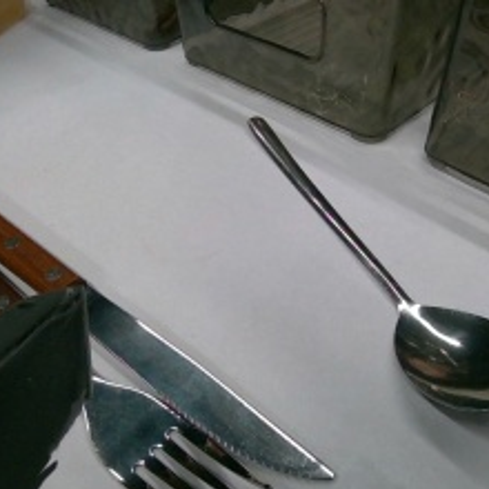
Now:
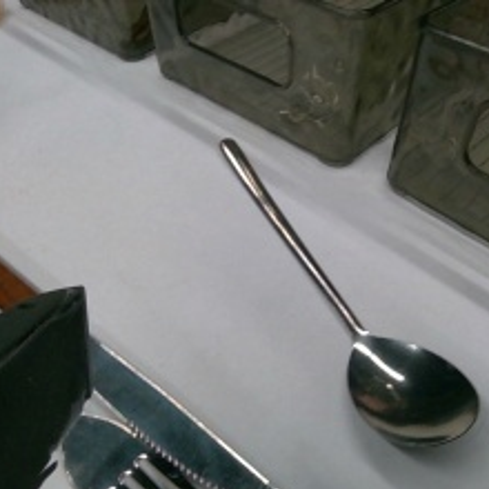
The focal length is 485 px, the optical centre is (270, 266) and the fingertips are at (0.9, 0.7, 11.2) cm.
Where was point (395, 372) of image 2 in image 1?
[449, 339]
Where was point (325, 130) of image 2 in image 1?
[359, 105]
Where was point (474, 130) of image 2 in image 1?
out of view
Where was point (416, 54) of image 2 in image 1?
[458, 17]
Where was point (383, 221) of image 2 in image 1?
[423, 193]
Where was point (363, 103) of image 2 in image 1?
[398, 76]
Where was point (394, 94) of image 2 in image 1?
[430, 66]
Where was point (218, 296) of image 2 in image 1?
[252, 267]
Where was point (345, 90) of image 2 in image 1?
[382, 56]
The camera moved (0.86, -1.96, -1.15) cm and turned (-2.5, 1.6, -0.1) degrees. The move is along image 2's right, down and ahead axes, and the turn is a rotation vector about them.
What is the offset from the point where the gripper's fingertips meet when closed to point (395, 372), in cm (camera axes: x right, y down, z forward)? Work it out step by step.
Match in image 1: (449, 339)
Lens distortion: small
Corrected for the turn = (449, 339) rotated by (2.5, -1.6, 0.1) degrees = (433, 317)
Disparity in y = 317 - 372 = -55 px
Pixels from centre = 317 - 266 = 51 px
Depth = (focal length × move down - pixels from centre × move ahead) / disparity = (485 × (-1.96) - 51 × (-1.15)) / (-55) = (-950.6 - (-58.65)) / (-55) = -891.95 / (-55) = 16.2 cm
Right of the camera = (x - centre x) × depth / focal length = (395 - 270) × 16.2 / 485 = 4.2 cm
Down from the camera = (y - centre y) × depth / focal length = (372 - 266) × 16.2 / 485 = 3.5 cm
From the fingertips = (right, down, depth) - fingertips = (4.2, 3.5, 16.2) - (0.9, 0.7, 11.2) = (3.3, 2.8, 5.0) cm
Would the fingertips close on that exact spot? no
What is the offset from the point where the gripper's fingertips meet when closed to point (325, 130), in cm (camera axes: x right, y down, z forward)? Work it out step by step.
Match in image 1: (359, 105)
Lens distortion: small
Corrected for the turn = (359, 105) rotated by (2.5, -1.6, 0.1) degrees = (347, 82)
Disparity in y = 82 - 130 = -48 px
Pixels from centre = 82 - 266 = -184 px
Depth = (focal length × move down - pixels from centre × move ahead) / disparity = (485 × (-1.96) - (-184) × (-1.15)) / (-48) = (-950.6 - 211.6) / (-48) = -1162.2 / (-48) = 24.2 cm
Right of the camera = (x - centre x) × depth / focal length = (325 - 270) × 24.2 / 485 = 2.7 cm
Down from the camera = (y - centre y) × depth / focal length = (130 - 266) × 24.2 / 485 = -6.8 cm
From the fingertips = (right, down, depth) - fingertips = (2.7, -6.8, 24.2) - (0.9, 0.7, 11.2) = (1.8, -7.5, 13.0) cm
Would the fingertips close on that exact spot? no
